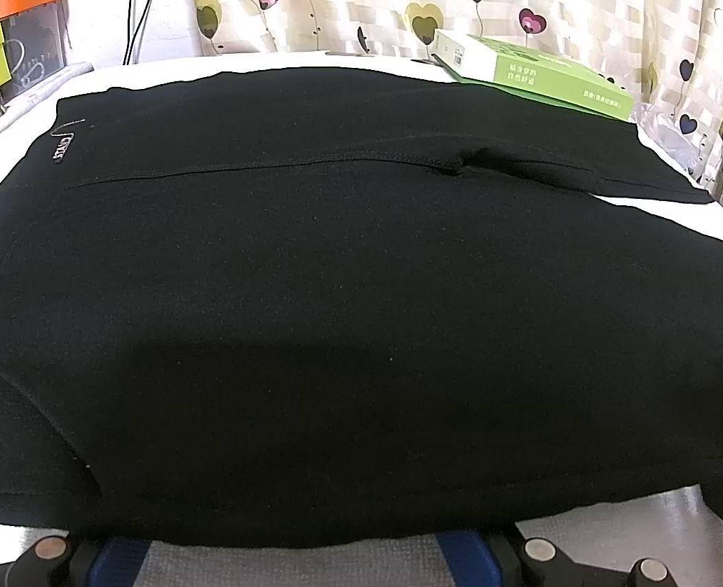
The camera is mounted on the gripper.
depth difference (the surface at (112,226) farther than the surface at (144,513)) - 2.8 inches
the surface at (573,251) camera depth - 7.3 inches
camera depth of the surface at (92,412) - 3.8 inches
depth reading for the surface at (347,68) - 12.5 inches
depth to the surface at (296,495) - 3.7 inches
